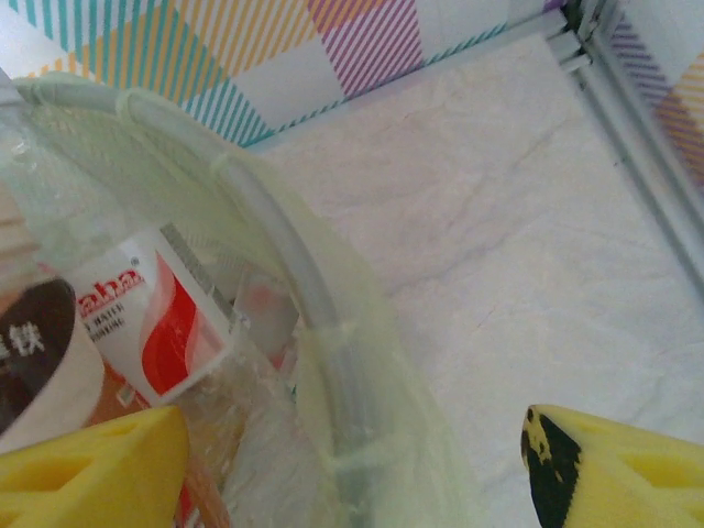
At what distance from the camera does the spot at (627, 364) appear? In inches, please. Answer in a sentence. The distance between the lens and the spot at (627, 364) is 13.1 inches.
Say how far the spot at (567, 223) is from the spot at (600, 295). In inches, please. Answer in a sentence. The segment joining the spot at (567, 223) and the spot at (600, 295) has a length of 2.5 inches.
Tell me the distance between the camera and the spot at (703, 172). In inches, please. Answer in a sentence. The estimated depth of the spot at (703, 172) from the camera is 13.9 inches.
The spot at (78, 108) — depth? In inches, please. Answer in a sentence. Measured from the camera, the spot at (78, 108) is 5.6 inches away.
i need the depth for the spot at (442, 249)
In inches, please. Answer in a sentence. The distance between the lens and the spot at (442, 249) is 15.2 inches.
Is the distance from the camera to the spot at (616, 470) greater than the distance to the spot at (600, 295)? no
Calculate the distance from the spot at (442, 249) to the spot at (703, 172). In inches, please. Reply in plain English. Straight-line distance, the spot at (442, 249) to the spot at (703, 172): 8.7 inches.
